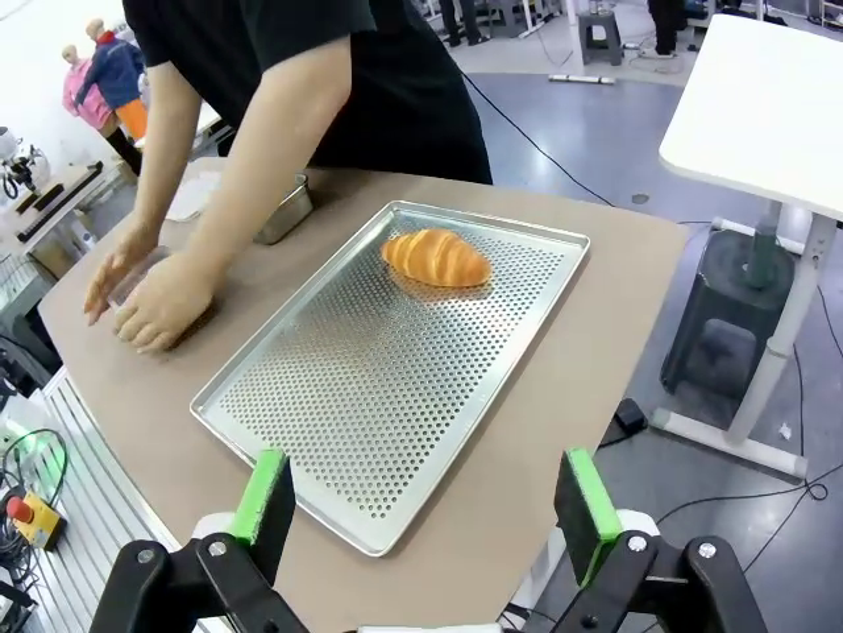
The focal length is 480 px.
Question: The croissant near <431, 256> — how wide is it in reality? Report lengths in centimeters.
Answer: 6.4 cm.

Question: depth of the croissant near <431, 256>
Report lengths in centimeters.
Answer: 51.9 cm.

Question: What distance separates the perforated metal tray near <373, 375> from the camera? Report lengths in centimeters.
Answer: 48.2 cm.

Question: How far from the perforated metal tray near <373, 375> is the croissant near <431, 256>? Report lengths in centimeters.
Answer: 14.5 cm.

